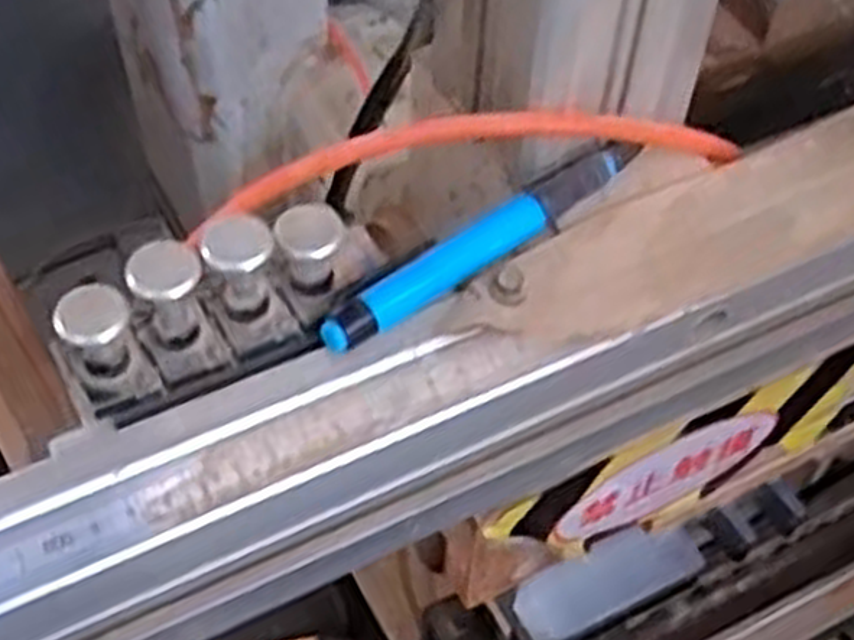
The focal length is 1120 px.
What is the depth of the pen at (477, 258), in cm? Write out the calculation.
Edges: (322, 342), (634, 149)
True size parallel to the image plane ≈ 11.0 cm
Size in the image = sqrt((634 - 322)^2 + (342 - 149)^2) = 367 px
Distance = focal length * true size / size in the image = 1120 * 11.0 / 367 = 33.6 cm
